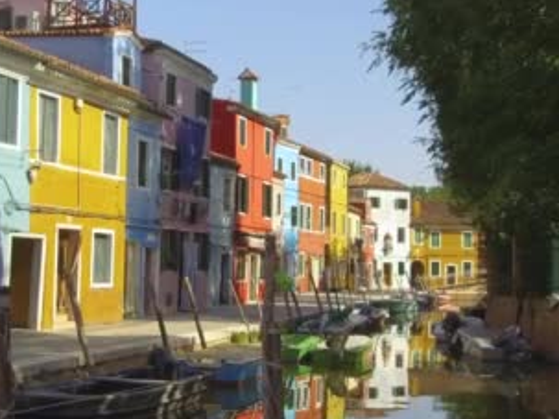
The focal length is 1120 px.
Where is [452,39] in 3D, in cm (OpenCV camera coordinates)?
(245, -241, 1631)

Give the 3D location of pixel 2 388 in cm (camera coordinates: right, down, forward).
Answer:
(-159, 103, 636)

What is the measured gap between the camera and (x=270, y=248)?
918 centimetres

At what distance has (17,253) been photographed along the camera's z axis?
81.5 feet

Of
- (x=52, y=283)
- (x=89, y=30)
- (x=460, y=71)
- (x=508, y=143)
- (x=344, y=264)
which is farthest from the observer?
(x=344, y=264)

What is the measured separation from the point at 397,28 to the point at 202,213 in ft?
58.9

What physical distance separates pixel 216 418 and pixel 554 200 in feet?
26.9

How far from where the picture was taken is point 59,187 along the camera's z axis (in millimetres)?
25669

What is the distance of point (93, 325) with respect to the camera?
26749 millimetres

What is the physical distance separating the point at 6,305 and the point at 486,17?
728 centimetres

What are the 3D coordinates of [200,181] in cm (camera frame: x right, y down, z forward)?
(-265, -93, 3749)

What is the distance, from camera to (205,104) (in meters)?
38.7

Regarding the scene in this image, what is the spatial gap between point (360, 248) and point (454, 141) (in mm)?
60402

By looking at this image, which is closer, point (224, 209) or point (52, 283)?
point (52, 283)

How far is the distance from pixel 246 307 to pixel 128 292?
1103cm

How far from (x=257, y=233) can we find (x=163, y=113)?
13729 millimetres

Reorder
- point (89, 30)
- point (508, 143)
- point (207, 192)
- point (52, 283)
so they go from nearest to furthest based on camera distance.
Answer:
point (508, 143) < point (52, 283) < point (89, 30) < point (207, 192)

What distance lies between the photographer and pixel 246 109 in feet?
144

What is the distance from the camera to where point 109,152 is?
28.7 metres

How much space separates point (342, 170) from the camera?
66.4m

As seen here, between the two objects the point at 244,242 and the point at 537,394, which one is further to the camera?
the point at 244,242

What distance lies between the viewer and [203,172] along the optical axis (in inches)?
1511

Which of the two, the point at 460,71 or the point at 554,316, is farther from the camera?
the point at 554,316
